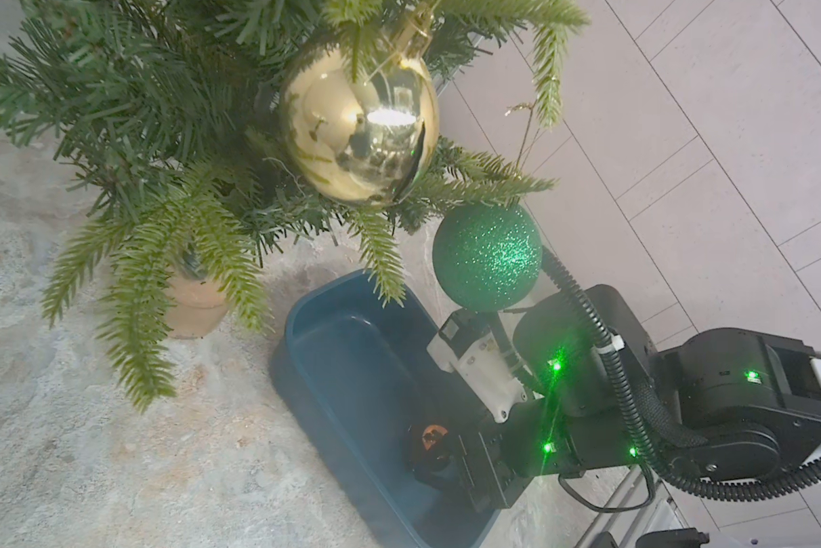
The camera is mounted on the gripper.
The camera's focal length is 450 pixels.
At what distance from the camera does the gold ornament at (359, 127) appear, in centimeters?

15.2

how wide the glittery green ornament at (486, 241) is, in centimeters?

5.4

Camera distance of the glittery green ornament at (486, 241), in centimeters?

21.8

